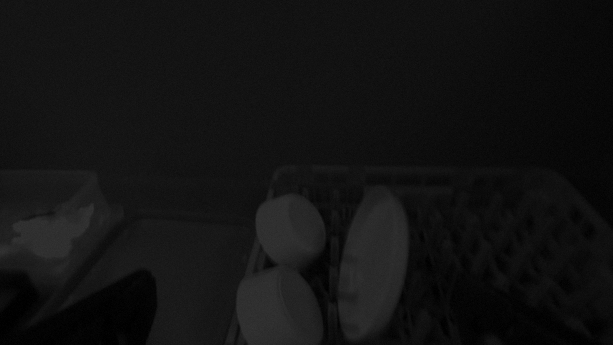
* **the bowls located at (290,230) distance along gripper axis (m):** 0.29
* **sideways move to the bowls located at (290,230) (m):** 0.02 to the left
